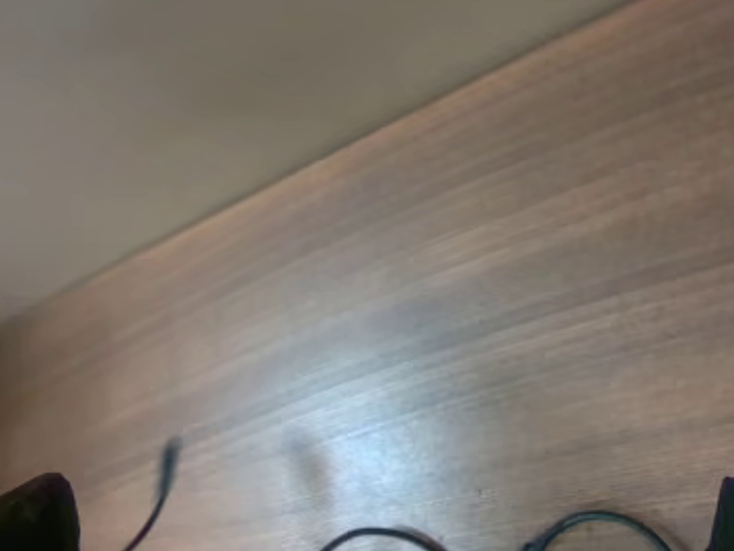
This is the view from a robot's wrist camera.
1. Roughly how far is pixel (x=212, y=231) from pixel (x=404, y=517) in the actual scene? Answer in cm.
About 39.1 cm.
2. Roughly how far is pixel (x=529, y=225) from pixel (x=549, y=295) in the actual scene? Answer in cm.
About 6.1 cm.
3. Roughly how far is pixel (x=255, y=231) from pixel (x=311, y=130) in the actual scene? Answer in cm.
About 13.0 cm.
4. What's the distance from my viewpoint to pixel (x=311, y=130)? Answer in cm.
64.9 cm, roughly.
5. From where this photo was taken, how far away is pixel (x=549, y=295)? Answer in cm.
49.9 cm.
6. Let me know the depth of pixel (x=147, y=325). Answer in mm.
It's roughly 782 mm from the lens.
